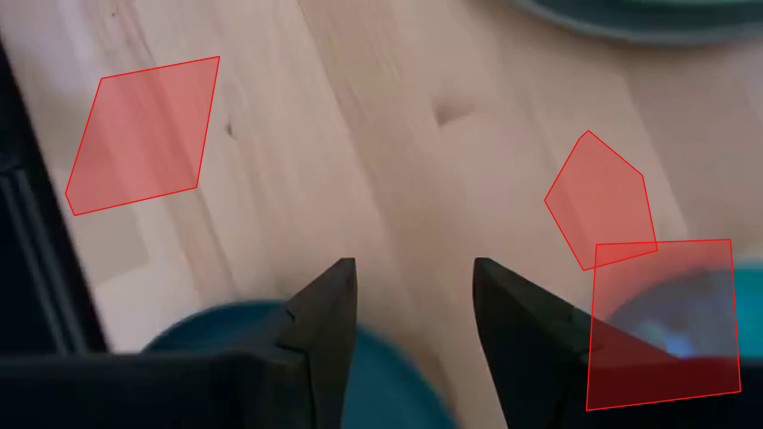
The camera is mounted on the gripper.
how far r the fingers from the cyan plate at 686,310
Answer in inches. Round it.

6

